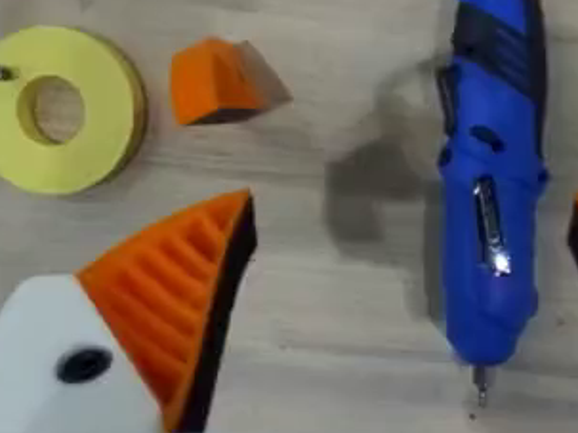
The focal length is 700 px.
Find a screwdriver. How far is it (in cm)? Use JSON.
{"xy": [491, 159], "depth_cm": 34.0}
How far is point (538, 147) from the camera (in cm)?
34.9
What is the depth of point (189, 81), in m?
0.31
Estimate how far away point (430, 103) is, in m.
0.38
